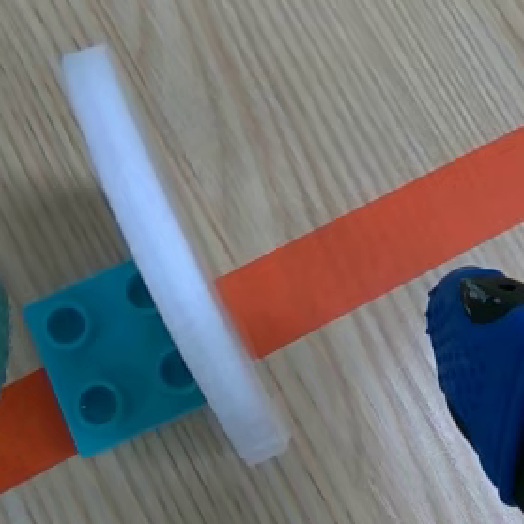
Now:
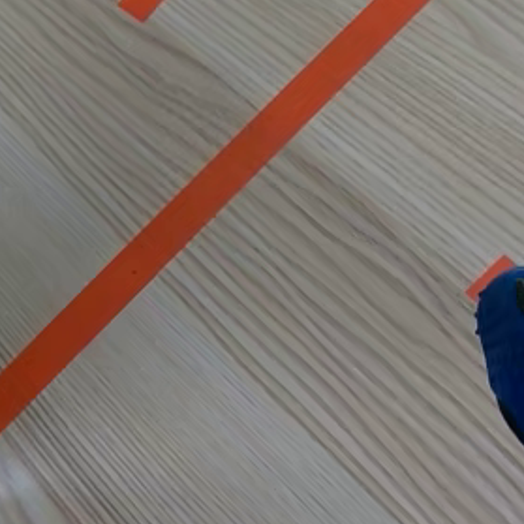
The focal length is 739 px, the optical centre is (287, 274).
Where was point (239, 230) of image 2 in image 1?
out of view
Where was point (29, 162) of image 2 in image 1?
out of view
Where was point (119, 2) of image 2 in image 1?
out of view
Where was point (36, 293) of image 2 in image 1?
out of view
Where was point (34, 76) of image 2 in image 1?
out of view
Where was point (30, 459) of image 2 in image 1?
out of view
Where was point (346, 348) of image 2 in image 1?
out of view
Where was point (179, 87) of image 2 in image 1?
out of view
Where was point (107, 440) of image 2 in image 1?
out of view
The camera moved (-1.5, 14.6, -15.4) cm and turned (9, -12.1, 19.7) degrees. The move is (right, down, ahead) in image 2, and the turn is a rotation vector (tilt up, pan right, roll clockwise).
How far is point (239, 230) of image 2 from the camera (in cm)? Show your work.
Match in image 1: out of view, so can't triangulate
Depth: about 29.7 cm
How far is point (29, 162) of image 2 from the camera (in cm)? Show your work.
Match in image 1: out of view, so can't triangulate
Depth: about 33.6 cm
